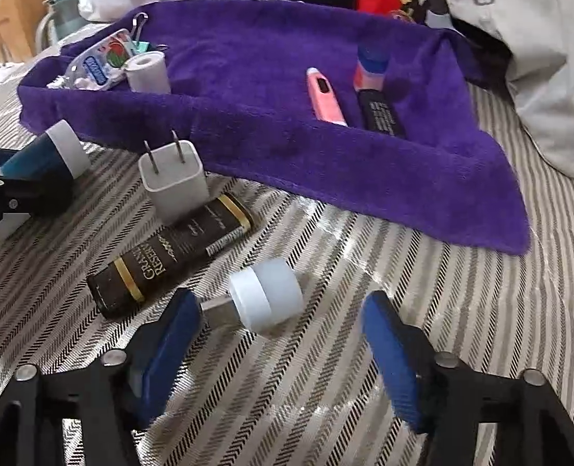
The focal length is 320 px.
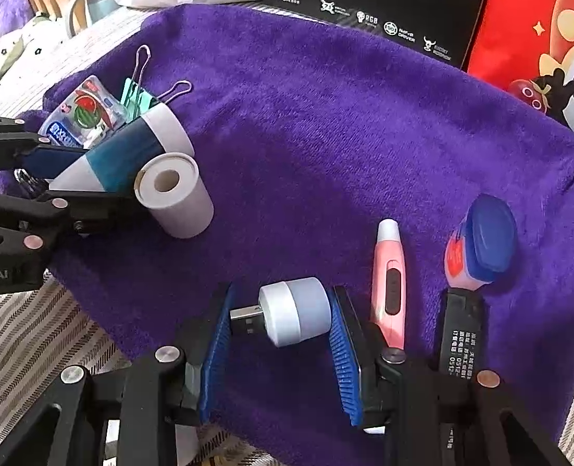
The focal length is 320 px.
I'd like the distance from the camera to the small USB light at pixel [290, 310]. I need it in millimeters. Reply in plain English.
Somewhere near 104 mm.
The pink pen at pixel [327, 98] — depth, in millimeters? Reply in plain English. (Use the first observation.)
It's 177 mm away.
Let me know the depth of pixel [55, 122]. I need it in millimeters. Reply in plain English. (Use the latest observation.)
About 145 mm from the camera.
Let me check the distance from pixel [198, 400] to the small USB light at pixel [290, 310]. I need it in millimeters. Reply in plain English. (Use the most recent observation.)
Close to 46 mm.
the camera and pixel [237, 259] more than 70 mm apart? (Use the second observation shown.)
Yes.
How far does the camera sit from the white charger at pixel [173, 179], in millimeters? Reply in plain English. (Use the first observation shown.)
Depth: 127 mm.
